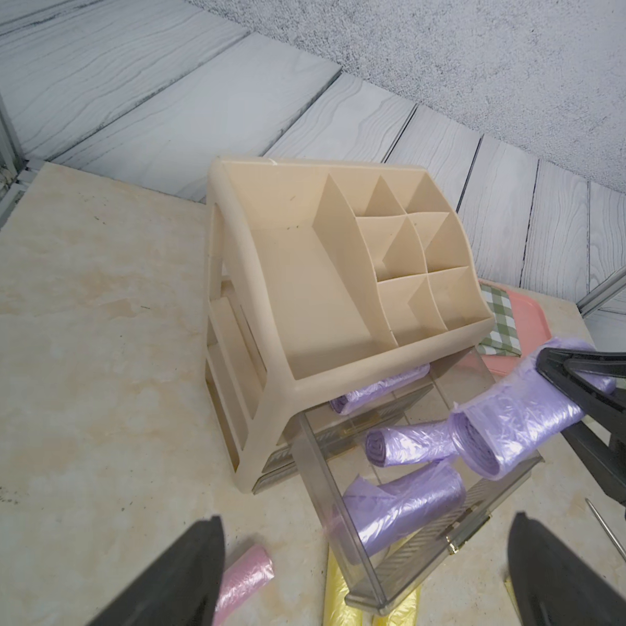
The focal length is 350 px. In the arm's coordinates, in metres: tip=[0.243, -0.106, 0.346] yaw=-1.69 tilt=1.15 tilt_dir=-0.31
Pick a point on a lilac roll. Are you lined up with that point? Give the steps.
Lilac roll: at (394, 444)
Going straight down, the gripper lands at: (225, 588)
Offset right in the image ≈ 0.085 m
Offset up in the image ≈ 0.078 m
Image right, in the arm's axes = (cos(yaw), sin(yaw)) = (cos(-1.69), sin(-1.69)) = (-0.119, -0.993)
Image up, in the arm's axes = (-sin(yaw), cos(yaw)) = (0.993, -0.119)
Move = offset right * image right + offset up * image up = 0.085 * (-0.119, -0.993) + 0.078 * (0.993, -0.119) = (0.067, -0.094) m
Target = tip + move = (0.243, -0.106) + (0.067, -0.094) = (0.310, -0.200) m
Distance to move = sqrt(0.067^2 + (-0.094)^2) = 0.115 m
Lined up (within 0.02 m)? 0.115 >= 0.02, so no
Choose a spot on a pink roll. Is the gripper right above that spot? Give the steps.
Pink roll: at (248, 575)
Going straight down, the gripper lands at: (225, 588)
Offset right in the image ≈ 0.017 m
Offset up in the image ≈ 0.010 m
Image right, in the arm's axes = (cos(yaw), sin(yaw)) = (cos(-1.69), sin(-1.69)) = (-0.119, -0.993)
Image up, in the arm's axes = (-sin(yaw), cos(yaw)) = (0.993, -0.119)
Move = offset right * image right + offset up * image up = 0.017 * (-0.119, -0.993) + 0.010 * (0.993, -0.119) = (0.008, -0.018) m
Target = tip + move = (0.243, -0.106) + (0.008, -0.018) = (0.251, -0.124) m
Distance to move = sqrt(0.008^2 + (-0.018)^2) = 0.01970 m
Lined up (within 0.02 m)? 0.01970 < 0.02, so yes
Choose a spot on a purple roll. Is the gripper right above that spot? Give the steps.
Purple roll: at (502, 424)
Going straight down, the gripper lands at: (225, 588)
Offset right in the image ≈ 0.109 m
Offset up in the image ≈ 0.063 m
Image right, in the arm's axes = (cos(yaw), sin(yaw)) = (cos(-1.69), sin(-1.69)) = (-0.119, -0.993)
Image up, in the arm's axes = (-sin(yaw), cos(yaw)) = (0.993, -0.119)
Move = offset right * image right + offset up * image up = 0.109 * (-0.119, -0.993) + 0.063 * (0.993, -0.119) = (0.050, -0.116) m
Target = tip + move = (0.243, -0.106) + (0.050, -0.116) = (0.293, -0.222) m
Distance to move = sqrt(0.050^2 + (-0.116)^2) = 0.126 m
Lined up (within 0.02 m)? 0.126 >= 0.02, so no
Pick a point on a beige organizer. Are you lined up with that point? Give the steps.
Beige organizer: at (346, 298)
Going straight down, the gripper lands at: (225, 588)
Offset right in the image ≈ 0.034 m
Offset up in the image ≈ 0.174 m
Image right, in the arm's axes = (cos(yaw), sin(yaw)) = (cos(-1.69), sin(-1.69)) = (-0.119, -0.993)
Image up, in the arm's axes = (-sin(yaw), cos(yaw)) = (0.993, -0.119)
Move = offset right * image right + offset up * image up = 0.034 * (-0.119, -0.993) + 0.174 * (0.993, -0.119) = (0.169, -0.054) m
Target = tip + move = (0.243, -0.106) + (0.169, -0.054) = (0.412, -0.160) m
Distance to move = sqrt(0.169^2 + (-0.054)^2) = 0.177 m
Lined up (within 0.02 m)? 0.177 >= 0.02, so no
